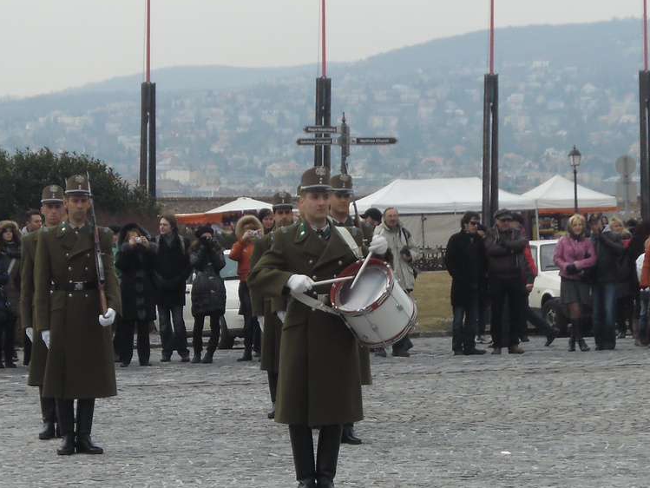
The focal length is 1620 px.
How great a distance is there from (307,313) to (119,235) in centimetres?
1350

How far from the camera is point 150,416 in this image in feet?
46.4

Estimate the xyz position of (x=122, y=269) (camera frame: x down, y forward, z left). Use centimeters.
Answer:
(33, 2071, 258)

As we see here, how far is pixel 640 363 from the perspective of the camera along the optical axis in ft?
60.8

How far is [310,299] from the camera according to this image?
30.1ft

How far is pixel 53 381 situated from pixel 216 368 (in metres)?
7.67

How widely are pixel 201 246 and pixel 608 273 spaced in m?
5.37

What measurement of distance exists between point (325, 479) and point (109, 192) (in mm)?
38391

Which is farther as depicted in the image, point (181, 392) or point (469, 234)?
point (469, 234)

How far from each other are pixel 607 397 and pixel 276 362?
4179 millimetres

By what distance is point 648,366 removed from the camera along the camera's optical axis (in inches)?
714

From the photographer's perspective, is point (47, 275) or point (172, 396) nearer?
point (47, 275)

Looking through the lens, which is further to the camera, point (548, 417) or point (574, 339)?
point (574, 339)

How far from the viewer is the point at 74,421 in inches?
486

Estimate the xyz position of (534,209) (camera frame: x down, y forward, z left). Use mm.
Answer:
(-1087, 51172, -6639)

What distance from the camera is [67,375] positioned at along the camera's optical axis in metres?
11.8

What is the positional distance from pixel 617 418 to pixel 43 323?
4.70 metres

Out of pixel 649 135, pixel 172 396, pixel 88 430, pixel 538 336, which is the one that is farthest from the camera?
pixel 649 135

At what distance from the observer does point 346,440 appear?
12.1m

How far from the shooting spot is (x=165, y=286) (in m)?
20.8

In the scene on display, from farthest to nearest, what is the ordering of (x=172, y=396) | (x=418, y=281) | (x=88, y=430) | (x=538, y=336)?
1. (x=418, y=281)
2. (x=538, y=336)
3. (x=172, y=396)
4. (x=88, y=430)

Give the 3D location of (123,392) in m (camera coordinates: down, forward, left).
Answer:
(1.51, 16.43, 2.04)

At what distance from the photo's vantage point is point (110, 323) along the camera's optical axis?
1185cm
